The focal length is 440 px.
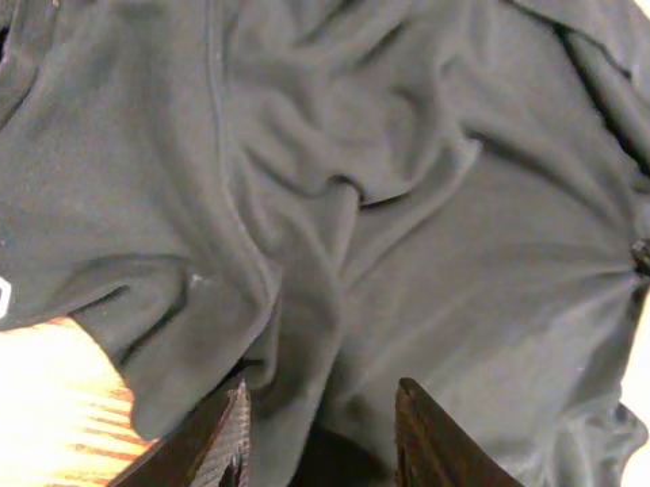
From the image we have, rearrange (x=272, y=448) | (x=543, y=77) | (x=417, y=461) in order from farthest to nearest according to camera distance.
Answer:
(x=543, y=77) > (x=272, y=448) > (x=417, y=461)

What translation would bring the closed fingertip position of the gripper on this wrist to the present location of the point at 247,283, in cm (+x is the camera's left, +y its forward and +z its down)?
(3.4, 10.2, -1.6)

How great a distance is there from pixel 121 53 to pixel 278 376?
0.157m

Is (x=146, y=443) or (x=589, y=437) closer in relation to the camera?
(x=146, y=443)

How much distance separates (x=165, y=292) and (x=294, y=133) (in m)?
0.097

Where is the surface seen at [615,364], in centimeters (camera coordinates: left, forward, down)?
(-23.0, 34.4, 9.6)

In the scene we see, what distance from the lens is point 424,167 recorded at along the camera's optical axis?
0.817 feet

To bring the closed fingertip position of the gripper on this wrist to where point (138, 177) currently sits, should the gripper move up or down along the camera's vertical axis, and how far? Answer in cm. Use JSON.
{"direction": "up", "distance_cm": 6.1}

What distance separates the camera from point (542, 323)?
0.299 m

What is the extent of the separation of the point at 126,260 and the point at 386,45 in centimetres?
17.7

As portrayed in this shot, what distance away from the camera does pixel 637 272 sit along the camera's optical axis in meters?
0.355

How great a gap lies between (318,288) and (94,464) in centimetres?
12.0

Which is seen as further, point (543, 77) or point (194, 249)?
point (543, 77)

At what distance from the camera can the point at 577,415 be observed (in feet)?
1.056

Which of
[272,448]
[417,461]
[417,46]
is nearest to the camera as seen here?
[417,461]

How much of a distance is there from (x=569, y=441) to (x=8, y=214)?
1.208 ft

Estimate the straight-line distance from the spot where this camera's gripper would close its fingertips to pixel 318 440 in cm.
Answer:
15.6

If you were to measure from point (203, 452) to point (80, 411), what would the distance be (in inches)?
5.40

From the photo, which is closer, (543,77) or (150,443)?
(150,443)

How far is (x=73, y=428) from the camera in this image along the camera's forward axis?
0.557ft

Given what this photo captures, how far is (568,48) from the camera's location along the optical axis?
0.319 m

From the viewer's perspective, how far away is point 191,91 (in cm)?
18.3

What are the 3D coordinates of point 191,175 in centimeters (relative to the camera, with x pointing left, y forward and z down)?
(5.6, 18.4, -2.9)

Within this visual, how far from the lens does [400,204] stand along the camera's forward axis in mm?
249

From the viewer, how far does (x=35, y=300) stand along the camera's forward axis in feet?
0.527

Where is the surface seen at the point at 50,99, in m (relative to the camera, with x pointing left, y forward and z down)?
(0.100, 0.159, -0.053)

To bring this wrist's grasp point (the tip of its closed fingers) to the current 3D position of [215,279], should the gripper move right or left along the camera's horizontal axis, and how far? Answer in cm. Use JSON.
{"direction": "left", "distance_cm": 4.8}
